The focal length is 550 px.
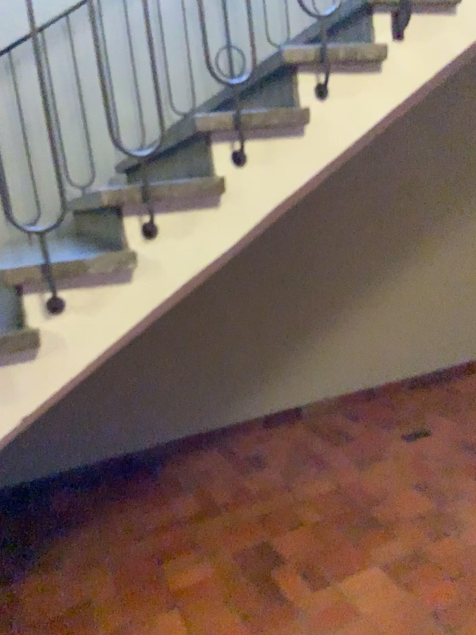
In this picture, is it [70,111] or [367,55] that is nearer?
[367,55]

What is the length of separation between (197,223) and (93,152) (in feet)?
5.72

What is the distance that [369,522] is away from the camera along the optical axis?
2607 mm

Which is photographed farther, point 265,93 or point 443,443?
point 443,443

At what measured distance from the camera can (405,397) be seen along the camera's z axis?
3.97m

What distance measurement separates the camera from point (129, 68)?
120 inches

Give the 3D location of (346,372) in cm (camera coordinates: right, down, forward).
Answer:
(79, 40, 397)

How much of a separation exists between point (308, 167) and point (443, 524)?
1.81 meters

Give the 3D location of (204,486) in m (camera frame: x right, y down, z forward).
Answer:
(-0.19, 0.96, 3.09)

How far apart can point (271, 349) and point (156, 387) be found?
810mm

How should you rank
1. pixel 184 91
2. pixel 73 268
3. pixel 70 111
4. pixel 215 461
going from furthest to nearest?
pixel 215 461 → pixel 184 91 → pixel 70 111 → pixel 73 268

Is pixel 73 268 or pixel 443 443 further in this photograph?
pixel 443 443

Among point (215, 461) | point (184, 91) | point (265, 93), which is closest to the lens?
point (265, 93)

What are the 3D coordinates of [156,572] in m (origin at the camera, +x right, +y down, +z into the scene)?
(-0.36, 1.13, 2.42)

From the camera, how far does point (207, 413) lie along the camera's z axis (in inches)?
142

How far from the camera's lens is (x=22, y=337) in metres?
1.47

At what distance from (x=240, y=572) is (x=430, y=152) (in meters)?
3.09

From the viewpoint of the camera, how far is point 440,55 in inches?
70.0

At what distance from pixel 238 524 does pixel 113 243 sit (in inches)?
58.7

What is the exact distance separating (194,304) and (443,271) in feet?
6.45

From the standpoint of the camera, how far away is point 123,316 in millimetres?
1574

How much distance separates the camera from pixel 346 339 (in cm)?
392

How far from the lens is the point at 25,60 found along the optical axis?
2815 mm
